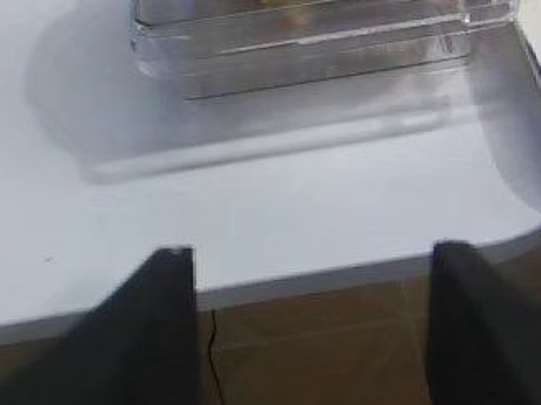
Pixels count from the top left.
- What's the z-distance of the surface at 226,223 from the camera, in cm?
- about 30 centimeters
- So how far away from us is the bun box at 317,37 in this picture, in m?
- about 0.29 meters
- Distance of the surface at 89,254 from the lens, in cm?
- about 30 centimeters
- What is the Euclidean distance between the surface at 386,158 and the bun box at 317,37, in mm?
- about 57 millimeters
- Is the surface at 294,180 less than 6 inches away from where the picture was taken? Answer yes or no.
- no
